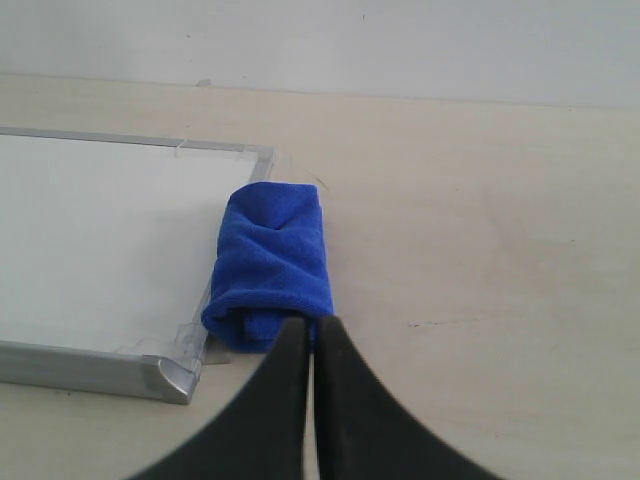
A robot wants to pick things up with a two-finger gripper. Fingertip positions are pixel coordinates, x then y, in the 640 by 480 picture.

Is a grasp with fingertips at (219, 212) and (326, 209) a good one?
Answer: No

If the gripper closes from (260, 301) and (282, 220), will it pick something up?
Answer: No

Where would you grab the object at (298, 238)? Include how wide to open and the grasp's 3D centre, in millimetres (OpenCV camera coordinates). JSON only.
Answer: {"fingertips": [[208, 262], [334, 257]], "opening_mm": 90, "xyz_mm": [-34, 29, 355]}

